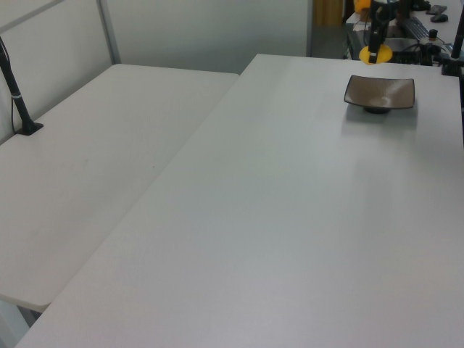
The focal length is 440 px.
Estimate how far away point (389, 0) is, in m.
1.17
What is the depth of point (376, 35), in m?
1.22
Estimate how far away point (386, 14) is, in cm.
120.4
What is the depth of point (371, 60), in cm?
129.2
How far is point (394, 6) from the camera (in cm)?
119.5
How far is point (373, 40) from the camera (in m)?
1.23
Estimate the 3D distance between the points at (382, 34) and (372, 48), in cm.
4.6
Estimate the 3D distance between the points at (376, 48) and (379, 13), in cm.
9.4
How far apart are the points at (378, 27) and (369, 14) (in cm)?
4.5
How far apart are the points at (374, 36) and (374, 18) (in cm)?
5.1
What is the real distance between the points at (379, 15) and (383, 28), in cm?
5.0
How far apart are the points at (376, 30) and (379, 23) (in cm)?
1.8
